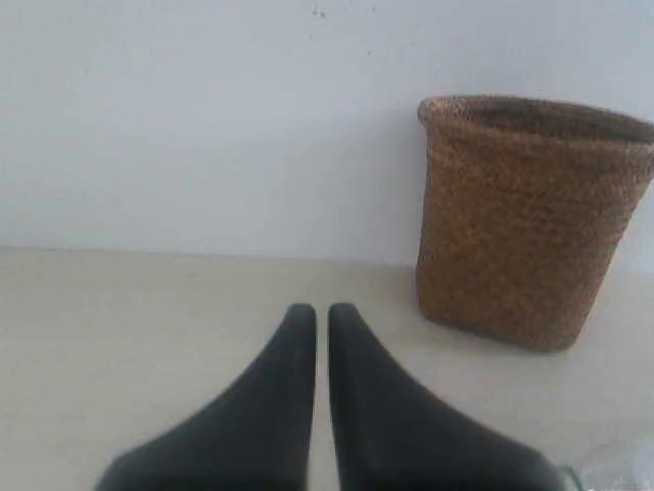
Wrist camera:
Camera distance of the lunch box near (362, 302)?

I don't see any lunch box in this image.

Checking: how far is the spot at (40, 146) from my camera right now?

630 millimeters.

Depth reading at the spot at (137, 188)?

657 millimeters.

